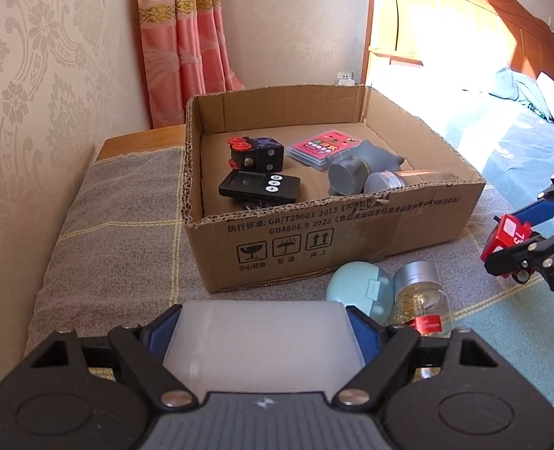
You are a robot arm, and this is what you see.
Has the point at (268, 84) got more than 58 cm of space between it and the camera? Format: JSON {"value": true}
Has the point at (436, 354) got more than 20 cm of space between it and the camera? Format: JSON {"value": false}
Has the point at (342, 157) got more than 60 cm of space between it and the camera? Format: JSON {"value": false}
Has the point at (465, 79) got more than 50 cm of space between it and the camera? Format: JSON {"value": true}
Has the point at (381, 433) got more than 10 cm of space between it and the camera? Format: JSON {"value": false}
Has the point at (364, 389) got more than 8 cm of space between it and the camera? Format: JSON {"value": false}
